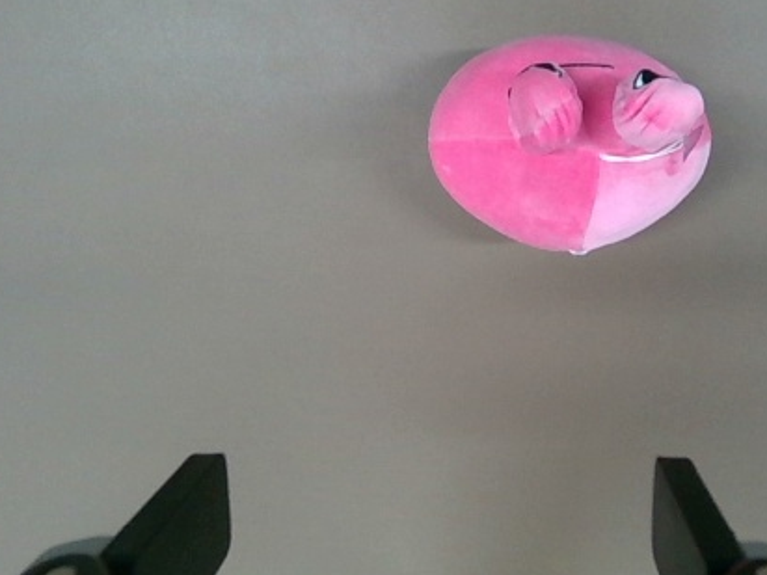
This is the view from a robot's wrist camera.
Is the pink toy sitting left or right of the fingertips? right
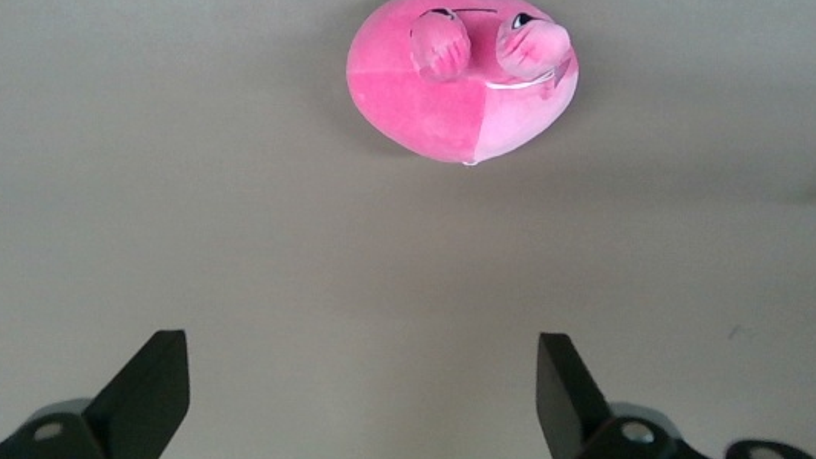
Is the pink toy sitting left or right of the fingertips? right
